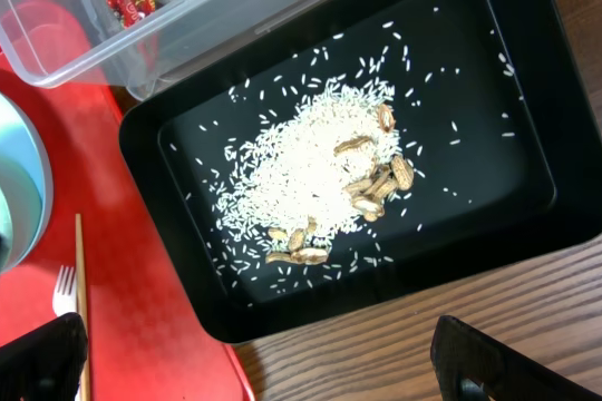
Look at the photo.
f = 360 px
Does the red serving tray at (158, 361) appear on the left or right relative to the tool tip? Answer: left
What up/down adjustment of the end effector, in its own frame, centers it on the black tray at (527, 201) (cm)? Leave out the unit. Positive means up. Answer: -2.9
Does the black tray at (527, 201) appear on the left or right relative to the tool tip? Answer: right
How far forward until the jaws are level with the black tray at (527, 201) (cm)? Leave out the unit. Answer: 14.8
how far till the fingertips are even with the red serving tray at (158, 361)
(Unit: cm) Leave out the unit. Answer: 16.5
